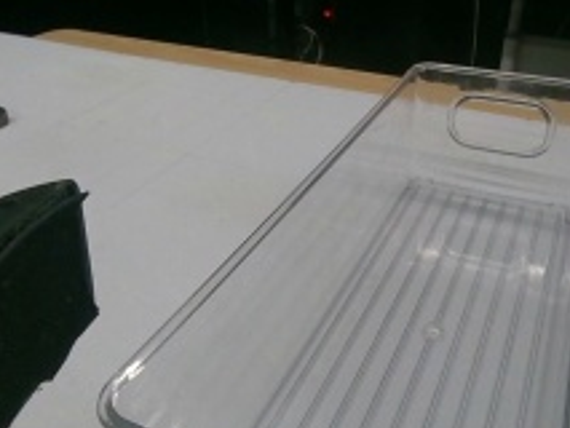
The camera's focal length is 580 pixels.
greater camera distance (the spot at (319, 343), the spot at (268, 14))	The spot at (268, 14).
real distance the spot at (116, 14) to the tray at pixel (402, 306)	160.6 cm.
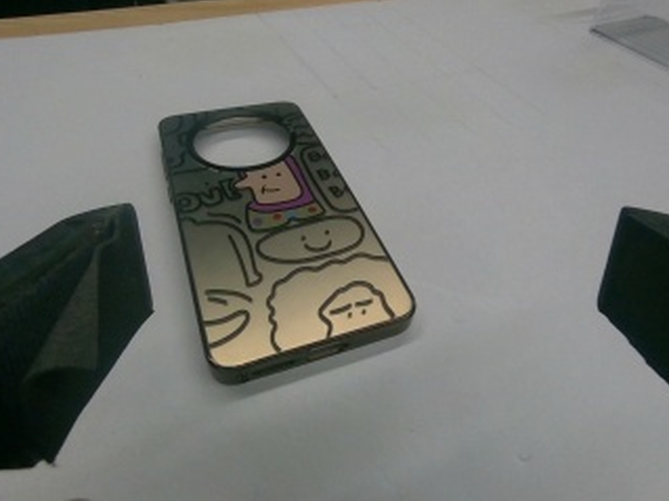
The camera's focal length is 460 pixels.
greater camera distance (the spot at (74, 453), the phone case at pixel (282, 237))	The phone case at pixel (282, 237).
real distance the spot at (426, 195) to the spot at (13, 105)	24.8 cm.
